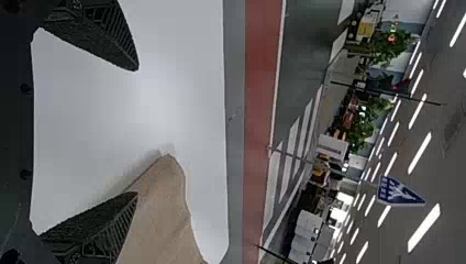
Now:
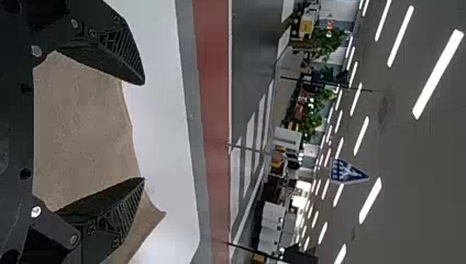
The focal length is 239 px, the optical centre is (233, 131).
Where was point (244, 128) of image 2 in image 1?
[287, 132]
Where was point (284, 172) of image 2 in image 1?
[325, 181]
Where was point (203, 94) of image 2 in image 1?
[248, 95]
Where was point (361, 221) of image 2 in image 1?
[409, 249]
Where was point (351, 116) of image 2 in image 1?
[409, 129]
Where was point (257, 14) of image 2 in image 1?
[312, 16]
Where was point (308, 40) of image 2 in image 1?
[366, 44]
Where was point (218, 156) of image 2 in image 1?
[256, 159]
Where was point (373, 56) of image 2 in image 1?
[444, 64]
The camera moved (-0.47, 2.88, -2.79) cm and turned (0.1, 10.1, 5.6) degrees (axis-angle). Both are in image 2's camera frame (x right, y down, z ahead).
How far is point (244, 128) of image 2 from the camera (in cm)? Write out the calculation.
In image 1: (287, 132)
Lens distortion: small
Corrected for the turn = (287, 132) rotated by (-0.1, -10.1, -5.6) degrees = (244, 129)
Parallax in y = 129 - 128 = 1 px, too small to triangulate
Estimated depth ~ 467.3 cm
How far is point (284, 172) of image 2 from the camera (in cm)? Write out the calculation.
In image 1: (325, 181)
Lens distortion: small
Corrected for the turn = (325, 181) rotated by (-0.1, -10.1, -5.6) degrees = (283, 172)
Parallax in x = 283 - 284 = -1 px, too small to triangulate
Estimated depth ~ 931.5 cm
